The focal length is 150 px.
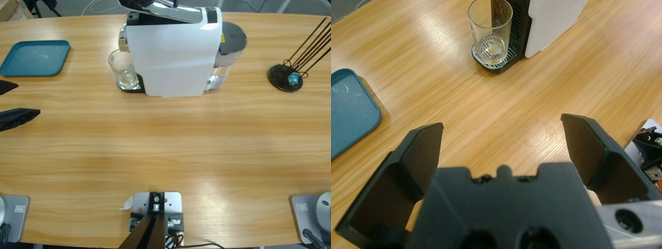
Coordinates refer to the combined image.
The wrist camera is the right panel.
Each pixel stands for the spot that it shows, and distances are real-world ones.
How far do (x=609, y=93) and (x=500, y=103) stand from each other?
241 mm

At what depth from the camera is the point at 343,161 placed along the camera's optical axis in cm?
27.9

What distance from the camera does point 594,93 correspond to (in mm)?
336

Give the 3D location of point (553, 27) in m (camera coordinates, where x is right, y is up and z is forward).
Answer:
(0.112, 0.222, 0.319)

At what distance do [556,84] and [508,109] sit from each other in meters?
0.124

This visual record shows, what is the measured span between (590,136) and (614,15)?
524 mm

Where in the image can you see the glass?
(489, 31)

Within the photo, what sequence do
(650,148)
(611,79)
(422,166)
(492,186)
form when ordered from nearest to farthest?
1. (492,186)
2. (422,166)
3. (650,148)
4. (611,79)

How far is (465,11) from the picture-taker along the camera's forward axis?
38.8 cm

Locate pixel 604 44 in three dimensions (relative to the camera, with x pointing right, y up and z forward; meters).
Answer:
(0.258, 0.222, 0.375)

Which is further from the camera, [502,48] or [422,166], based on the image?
[502,48]

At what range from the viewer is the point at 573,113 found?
32.2cm

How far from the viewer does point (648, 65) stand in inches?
14.25

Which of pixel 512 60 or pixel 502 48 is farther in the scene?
pixel 512 60

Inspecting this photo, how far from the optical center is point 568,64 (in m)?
0.355

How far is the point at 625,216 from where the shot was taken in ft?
0.159

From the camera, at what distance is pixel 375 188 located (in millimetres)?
62

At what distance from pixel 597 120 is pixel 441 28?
0.415 metres
